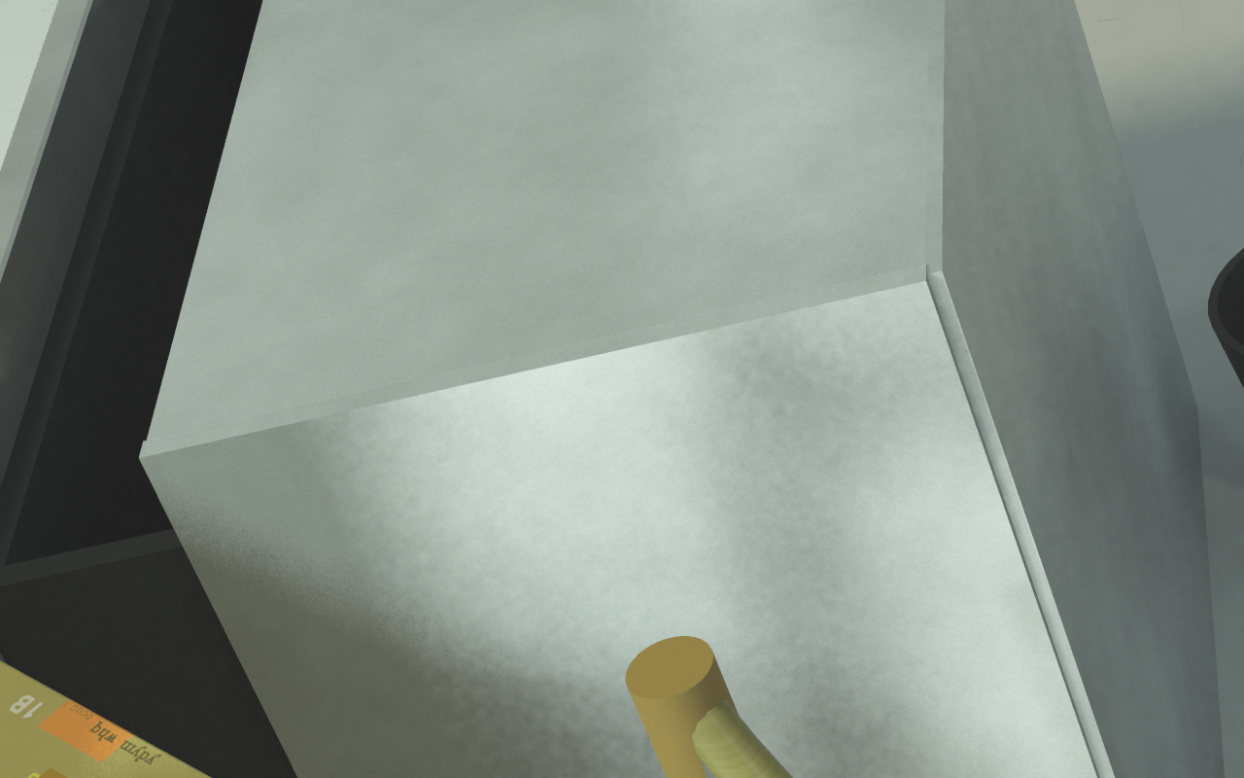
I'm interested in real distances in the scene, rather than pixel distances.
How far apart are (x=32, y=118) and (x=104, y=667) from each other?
0.610ft

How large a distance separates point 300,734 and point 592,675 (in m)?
0.076

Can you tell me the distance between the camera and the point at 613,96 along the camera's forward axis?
1.003 metres

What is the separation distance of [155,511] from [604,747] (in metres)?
0.173

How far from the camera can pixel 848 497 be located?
0.934m

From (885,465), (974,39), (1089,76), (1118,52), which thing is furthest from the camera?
(1118,52)

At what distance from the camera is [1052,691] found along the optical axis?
96.5 cm

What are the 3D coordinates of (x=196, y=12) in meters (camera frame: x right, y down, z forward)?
(-0.128, -0.113, 1.218)

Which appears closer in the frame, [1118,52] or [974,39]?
[974,39]

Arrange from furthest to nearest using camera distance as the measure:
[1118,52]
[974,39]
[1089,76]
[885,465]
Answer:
[1118,52], [1089,76], [974,39], [885,465]

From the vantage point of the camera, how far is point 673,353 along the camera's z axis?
91.3cm

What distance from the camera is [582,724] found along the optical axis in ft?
3.222

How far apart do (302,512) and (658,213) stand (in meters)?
0.109

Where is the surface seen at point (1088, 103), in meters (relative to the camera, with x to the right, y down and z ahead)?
(0.142, -0.087, 1.228)

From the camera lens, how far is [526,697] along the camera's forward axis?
3.209 ft

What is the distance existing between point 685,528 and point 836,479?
0.038 metres

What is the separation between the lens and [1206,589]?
4.115 ft

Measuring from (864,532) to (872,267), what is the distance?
0.069m

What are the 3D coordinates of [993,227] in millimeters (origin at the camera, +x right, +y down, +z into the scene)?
(91, -40, 987)

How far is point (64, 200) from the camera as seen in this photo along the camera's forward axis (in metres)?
1.103

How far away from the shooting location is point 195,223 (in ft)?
3.862

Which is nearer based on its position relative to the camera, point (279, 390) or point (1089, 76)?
point (279, 390)
